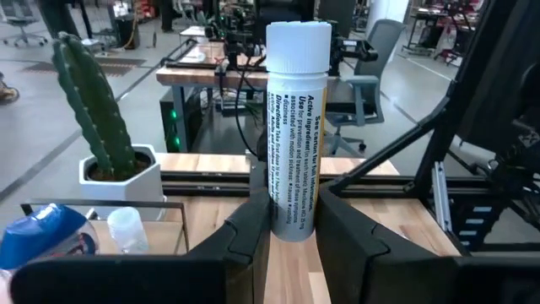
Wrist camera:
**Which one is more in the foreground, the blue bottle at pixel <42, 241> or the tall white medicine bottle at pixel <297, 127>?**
the tall white medicine bottle

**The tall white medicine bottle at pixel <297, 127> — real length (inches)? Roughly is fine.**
3 inches

